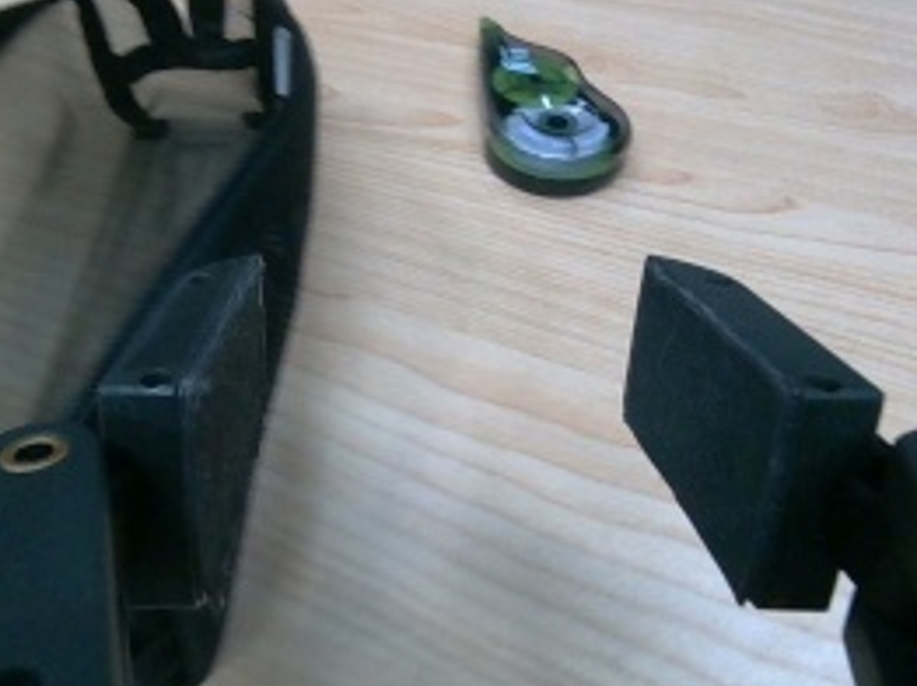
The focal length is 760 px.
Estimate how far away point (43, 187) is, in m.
0.260
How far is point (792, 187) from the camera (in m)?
0.257
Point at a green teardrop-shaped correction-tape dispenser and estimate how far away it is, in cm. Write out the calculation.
Position in the image: (558, 124)
Opposite edges: (488, 106), (617, 106)
Apparent size = 617 − 488 = 129 px
Physical size ≈ 4.4 cm
Distance from the camera = focal length × physical size / apparent size = 760 × 4.4 / 129 = 25.9 cm
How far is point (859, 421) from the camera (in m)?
0.071
